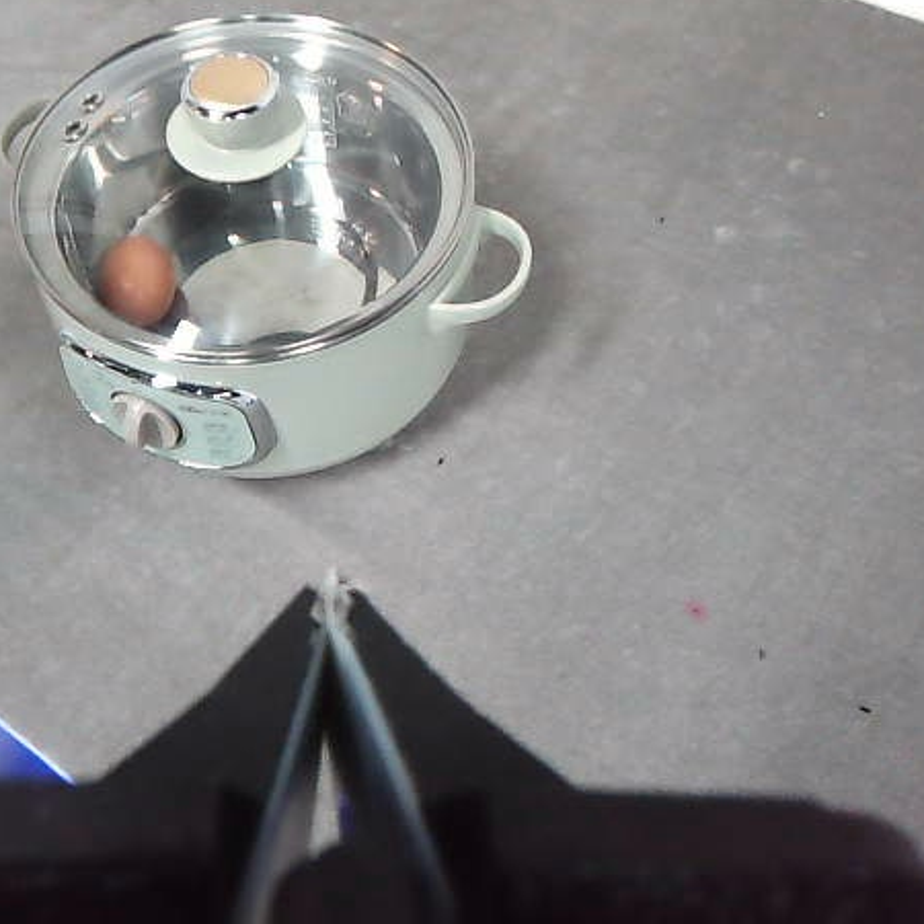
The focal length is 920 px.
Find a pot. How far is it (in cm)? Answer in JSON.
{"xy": [251, 247], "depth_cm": 58.5}
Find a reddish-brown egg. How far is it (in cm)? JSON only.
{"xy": [140, 278], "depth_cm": 51.0}
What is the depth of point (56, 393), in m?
0.58
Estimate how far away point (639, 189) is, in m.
0.63
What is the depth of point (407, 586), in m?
0.51
